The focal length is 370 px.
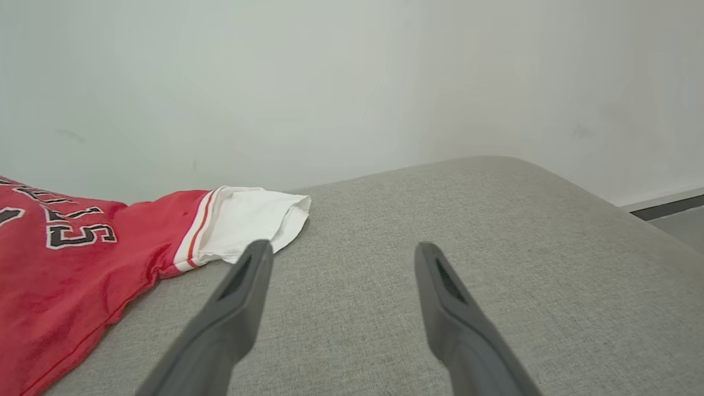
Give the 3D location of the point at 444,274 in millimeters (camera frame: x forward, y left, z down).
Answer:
(93, -23, 20)

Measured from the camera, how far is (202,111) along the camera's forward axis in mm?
545

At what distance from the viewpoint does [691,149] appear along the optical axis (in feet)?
2.634

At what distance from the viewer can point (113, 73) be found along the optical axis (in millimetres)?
496

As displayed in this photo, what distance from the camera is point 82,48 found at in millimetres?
474

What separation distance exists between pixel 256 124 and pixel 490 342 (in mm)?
549

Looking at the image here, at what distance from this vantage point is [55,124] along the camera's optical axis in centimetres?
50.7

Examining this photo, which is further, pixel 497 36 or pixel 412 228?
pixel 497 36

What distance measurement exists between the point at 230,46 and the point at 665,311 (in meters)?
0.550

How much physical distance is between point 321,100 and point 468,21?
0.261m

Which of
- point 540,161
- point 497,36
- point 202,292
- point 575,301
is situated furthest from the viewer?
point 540,161

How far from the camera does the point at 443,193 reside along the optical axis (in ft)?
1.238

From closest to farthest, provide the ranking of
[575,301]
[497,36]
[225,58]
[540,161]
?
[575,301] → [225,58] → [497,36] → [540,161]

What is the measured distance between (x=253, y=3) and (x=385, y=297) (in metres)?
0.447

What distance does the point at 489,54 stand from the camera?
1.979ft

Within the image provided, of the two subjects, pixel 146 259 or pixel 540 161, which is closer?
pixel 146 259

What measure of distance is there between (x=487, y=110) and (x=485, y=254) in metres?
0.443

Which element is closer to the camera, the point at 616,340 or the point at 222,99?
the point at 616,340

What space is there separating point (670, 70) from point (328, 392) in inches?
34.73

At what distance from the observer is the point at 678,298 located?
0.755 feet

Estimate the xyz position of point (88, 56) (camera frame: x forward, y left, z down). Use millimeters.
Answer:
(480, 359, -192)

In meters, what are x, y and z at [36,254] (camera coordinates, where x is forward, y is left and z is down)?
(0.255, 0.230, 0.041)

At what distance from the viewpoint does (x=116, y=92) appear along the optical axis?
50.7 cm
